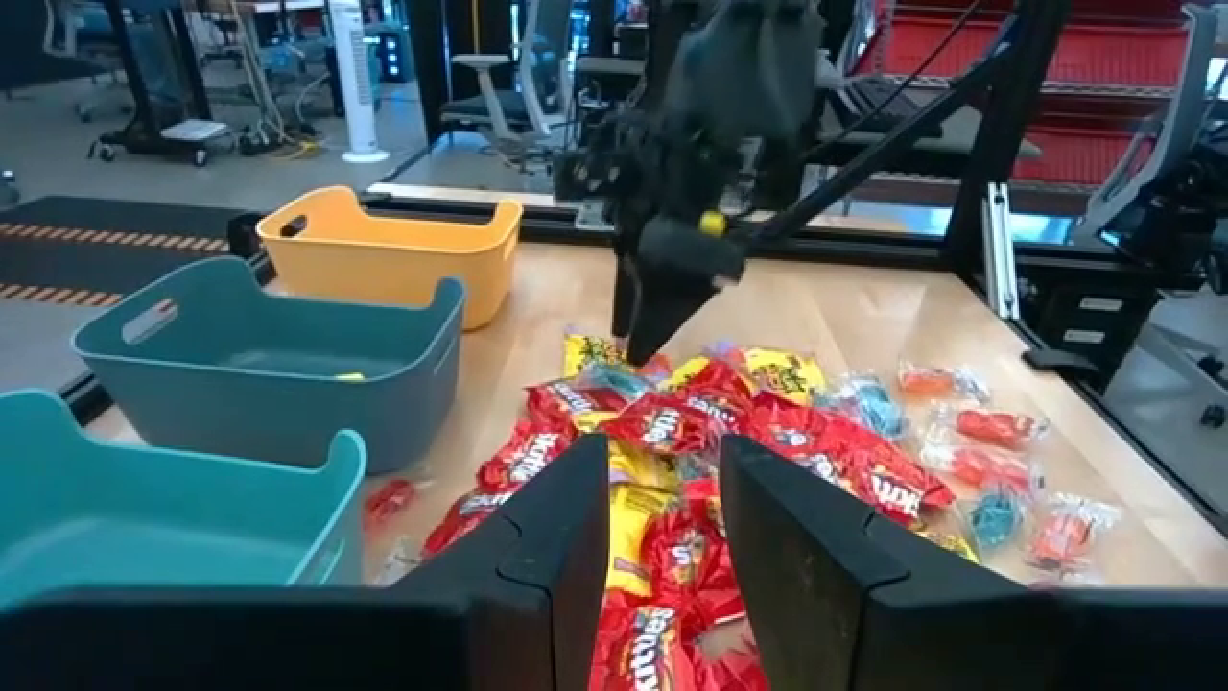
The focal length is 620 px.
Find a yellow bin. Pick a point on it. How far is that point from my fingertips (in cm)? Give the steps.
Where the fingertips would meet: at (676, 460), depth: about 11.0 cm
Yellow bin: at (352, 256), depth: about 48.6 cm
Ahead = object depth - fingertip depth = 48.6 - 11.0 = 37.6 cm
Right of the fingertips: about -21.9 cm
Down from the fingertips: about -9.4 cm
Total distance = sqrt(ahead^2 + right^2 + down^2) = sqrt(37.6^2 + (-21.9)^2 + (-9.4)^2) = 44.5 cm
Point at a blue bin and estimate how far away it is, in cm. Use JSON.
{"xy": [121, 515], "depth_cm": 32.4}
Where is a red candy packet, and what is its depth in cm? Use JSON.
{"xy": [540, 440], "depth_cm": 38.5}
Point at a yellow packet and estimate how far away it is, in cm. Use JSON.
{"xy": [637, 501], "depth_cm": 35.6}
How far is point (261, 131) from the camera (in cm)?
372.6
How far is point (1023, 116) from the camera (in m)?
0.638
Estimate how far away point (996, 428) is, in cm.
44.5
